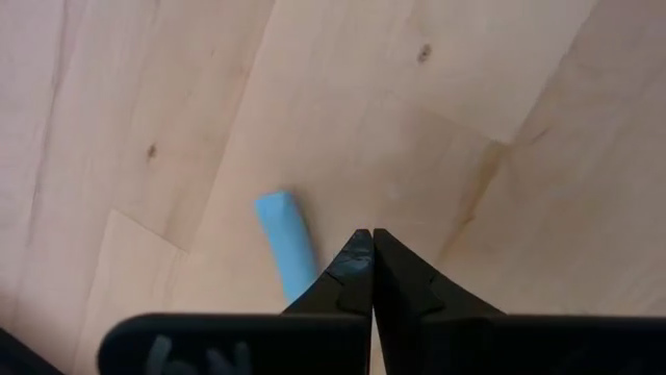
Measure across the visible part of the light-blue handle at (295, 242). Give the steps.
Physical size ≈ 1.5 cm
Edge pixels: (273, 250), (308, 238)
Size in the image = √((308 − 273)² + (250 − 238)²) = 37 px
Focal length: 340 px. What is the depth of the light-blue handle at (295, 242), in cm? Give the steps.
Distance from the camera = focal length × physical size ÷ size in the image = 340 × 1.5 ÷ 37 = 13.8 cm
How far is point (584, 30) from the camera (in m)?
0.097
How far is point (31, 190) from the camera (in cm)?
17.4
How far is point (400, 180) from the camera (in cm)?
12.0
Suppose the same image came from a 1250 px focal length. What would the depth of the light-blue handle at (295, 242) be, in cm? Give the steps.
Distance from the camera = focal length × physical size ÷ size in the image = 1250 × 1.5 ÷ 37 = 50.7 cm
